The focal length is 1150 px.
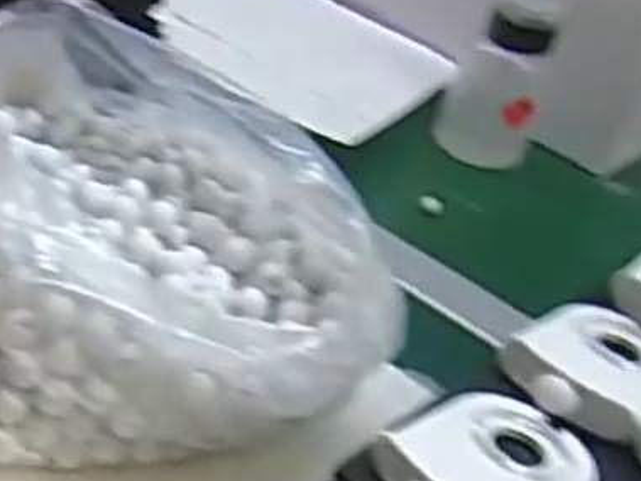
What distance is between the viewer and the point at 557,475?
0.43 m

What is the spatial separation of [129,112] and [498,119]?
32.6cm

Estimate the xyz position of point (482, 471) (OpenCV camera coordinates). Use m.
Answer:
(0.055, 0.081, 0.418)

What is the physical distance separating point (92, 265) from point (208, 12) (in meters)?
0.44

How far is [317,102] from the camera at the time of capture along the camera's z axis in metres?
0.80

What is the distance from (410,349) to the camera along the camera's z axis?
2.049 feet

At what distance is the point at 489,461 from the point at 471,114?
1.538 feet

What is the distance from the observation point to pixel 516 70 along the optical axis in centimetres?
84.1

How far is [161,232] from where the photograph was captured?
56.2 centimetres

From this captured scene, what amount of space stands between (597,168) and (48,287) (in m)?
0.53

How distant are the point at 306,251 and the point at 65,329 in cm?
15.0

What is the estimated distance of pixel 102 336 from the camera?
0.45 meters

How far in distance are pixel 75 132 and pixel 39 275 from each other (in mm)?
175

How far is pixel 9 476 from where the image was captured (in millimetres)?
482

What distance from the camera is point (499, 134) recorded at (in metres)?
0.86

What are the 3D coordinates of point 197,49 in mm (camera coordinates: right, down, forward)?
(-89, -137, 829)

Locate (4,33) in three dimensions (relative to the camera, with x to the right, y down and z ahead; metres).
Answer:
(-0.165, -0.109, 0.590)

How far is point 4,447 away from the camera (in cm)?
46.5
